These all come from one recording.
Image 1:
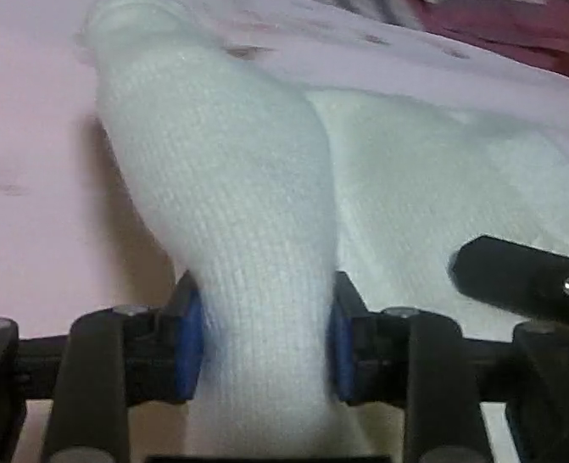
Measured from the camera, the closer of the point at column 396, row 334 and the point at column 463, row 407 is the point at column 463, row 407.
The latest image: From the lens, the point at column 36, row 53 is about 35.9 cm away.
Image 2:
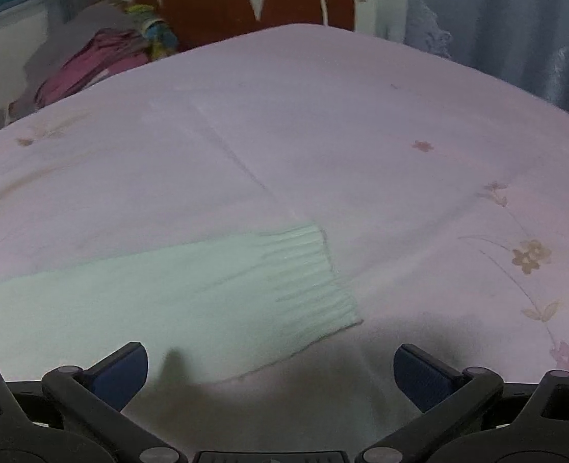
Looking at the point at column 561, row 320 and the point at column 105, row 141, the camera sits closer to the point at column 561, row 320.
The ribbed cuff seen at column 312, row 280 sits 20.4 cm from the camera.
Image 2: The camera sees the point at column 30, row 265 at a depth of 22.0 cm.
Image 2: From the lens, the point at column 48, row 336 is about 17.8 cm away.
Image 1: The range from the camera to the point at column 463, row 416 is 7.6 cm.
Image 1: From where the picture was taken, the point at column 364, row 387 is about 11.5 cm away.
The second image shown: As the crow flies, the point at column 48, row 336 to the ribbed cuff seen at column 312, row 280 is 15.3 cm.
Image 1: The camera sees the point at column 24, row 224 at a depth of 28.6 cm.
